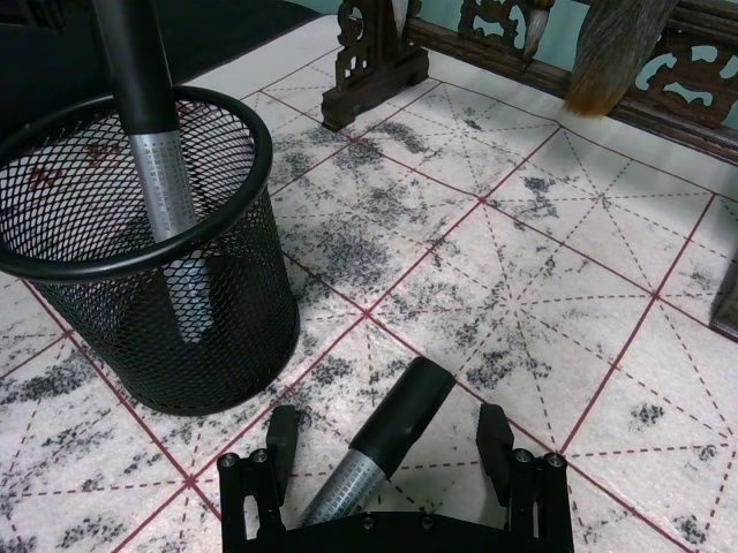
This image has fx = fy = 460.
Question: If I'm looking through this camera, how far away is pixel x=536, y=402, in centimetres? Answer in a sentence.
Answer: The estimated depth of pixel x=536, y=402 from the camera is 18.8 cm.

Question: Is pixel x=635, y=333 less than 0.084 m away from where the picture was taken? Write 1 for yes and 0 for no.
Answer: 0

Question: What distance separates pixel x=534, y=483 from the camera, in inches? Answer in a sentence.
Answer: Pixel x=534, y=483 lies at roughly 5.2 in from the camera.

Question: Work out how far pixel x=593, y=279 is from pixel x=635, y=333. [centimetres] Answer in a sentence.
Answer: The distance separating pixel x=593, y=279 and pixel x=635, y=333 is roughly 3.3 cm.

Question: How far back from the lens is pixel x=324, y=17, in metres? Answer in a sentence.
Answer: Pixel x=324, y=17 lies at roughly 0.423 m from the camera.

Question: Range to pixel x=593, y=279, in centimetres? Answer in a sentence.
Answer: Measured from the camera, pixel x=593, y=279 is 22.6 cm away.

